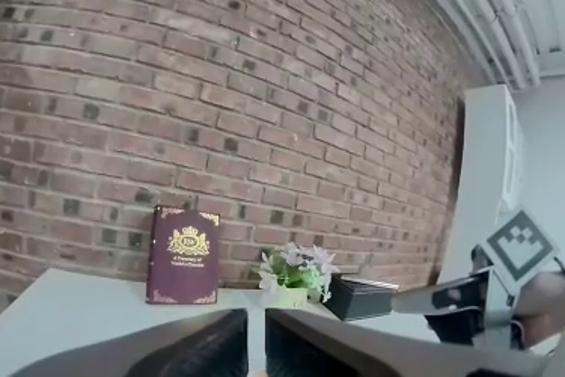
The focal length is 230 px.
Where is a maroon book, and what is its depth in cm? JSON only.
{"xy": [184, 245], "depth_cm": 50.8}
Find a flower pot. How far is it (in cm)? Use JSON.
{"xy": [285, 296], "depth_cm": 52.3}
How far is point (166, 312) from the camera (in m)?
0.449
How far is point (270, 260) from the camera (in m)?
0.600
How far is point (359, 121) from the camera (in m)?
0.775
